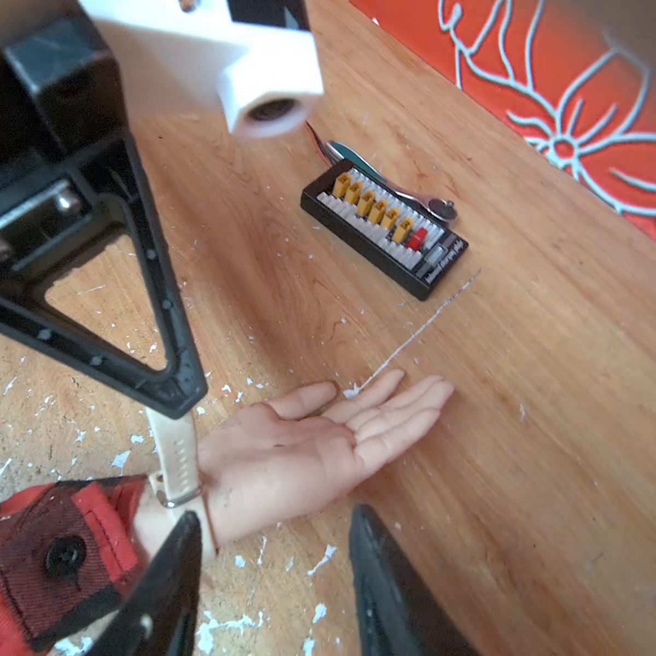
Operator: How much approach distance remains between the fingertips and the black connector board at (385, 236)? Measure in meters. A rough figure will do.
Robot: 0.26 m
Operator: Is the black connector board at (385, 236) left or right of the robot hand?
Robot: Right
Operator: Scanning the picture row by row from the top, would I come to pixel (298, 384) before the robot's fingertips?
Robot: Yes
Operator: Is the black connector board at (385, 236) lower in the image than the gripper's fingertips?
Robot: No
